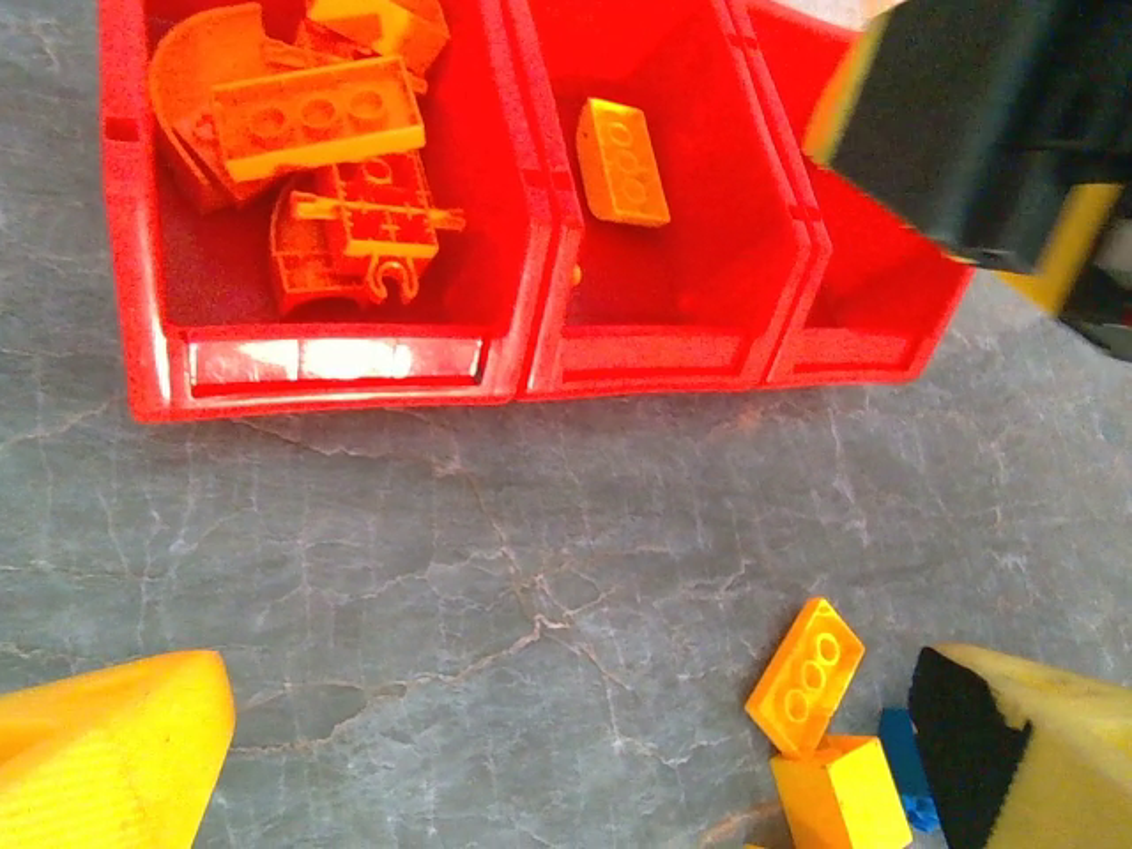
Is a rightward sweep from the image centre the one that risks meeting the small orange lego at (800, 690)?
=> yes
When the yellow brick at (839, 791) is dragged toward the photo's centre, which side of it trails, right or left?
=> right
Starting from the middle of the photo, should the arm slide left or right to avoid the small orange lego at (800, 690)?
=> left
